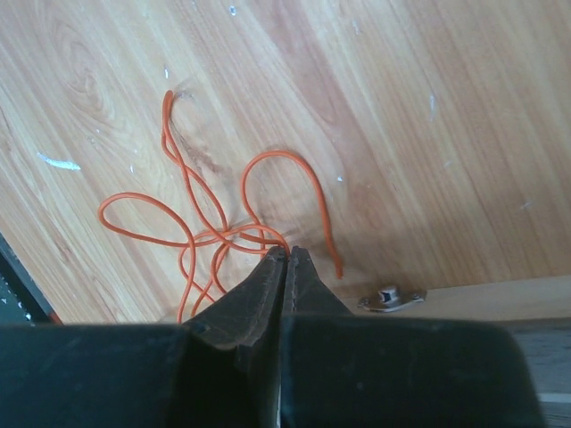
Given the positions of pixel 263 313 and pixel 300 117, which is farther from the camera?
pixel 300 117

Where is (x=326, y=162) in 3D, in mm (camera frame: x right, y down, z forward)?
(15, -19, 138)

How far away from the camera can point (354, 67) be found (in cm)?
12.0

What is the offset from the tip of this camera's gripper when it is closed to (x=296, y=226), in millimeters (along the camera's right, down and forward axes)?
(5, -12, 6)

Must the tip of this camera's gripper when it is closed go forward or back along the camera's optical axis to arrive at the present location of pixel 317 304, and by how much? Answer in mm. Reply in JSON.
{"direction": "back", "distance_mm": 61}

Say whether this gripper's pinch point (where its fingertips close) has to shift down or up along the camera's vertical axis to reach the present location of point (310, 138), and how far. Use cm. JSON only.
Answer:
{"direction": "up", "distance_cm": 4.4}

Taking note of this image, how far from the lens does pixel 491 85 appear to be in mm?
105

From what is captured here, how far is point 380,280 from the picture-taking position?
0.481 ft

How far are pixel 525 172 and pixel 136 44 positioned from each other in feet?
0.495

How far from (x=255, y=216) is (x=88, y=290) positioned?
0.155 metres

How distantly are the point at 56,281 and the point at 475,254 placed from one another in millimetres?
266

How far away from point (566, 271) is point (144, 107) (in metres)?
0.170

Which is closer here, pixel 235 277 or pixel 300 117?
pixel 300 117

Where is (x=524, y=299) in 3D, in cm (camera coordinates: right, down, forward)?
(7.3, 2.6, 11.4)

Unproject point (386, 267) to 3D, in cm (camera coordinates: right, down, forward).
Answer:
(3.8, 2.0, 14.3)

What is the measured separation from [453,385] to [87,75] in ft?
0.642

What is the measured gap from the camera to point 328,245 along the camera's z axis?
150 millimetres

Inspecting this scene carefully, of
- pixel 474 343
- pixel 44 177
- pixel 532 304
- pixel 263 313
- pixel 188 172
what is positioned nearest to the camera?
pixel 474 343

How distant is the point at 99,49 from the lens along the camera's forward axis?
0.167 metres

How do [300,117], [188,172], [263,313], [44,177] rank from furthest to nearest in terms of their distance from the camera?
[44,177] > [188,172] > [300,117] > [263,313]

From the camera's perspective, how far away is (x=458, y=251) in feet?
0.419

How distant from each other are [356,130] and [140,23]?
0.318 ft

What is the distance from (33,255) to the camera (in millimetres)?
270

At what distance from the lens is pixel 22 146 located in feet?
0.733

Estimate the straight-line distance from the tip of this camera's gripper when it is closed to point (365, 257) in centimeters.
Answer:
3.2

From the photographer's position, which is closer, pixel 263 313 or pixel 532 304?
pixel 263 313

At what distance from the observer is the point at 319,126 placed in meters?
0.133
